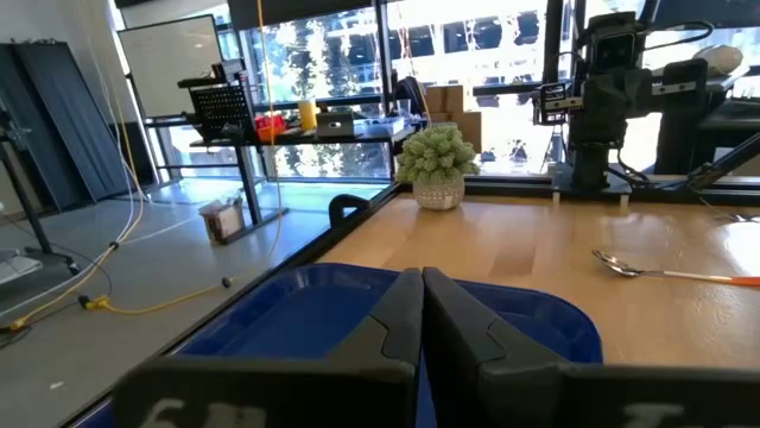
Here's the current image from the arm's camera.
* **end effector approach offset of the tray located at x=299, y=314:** 26 centimeters
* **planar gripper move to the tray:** 10 centimeters left, 19 centimeters down
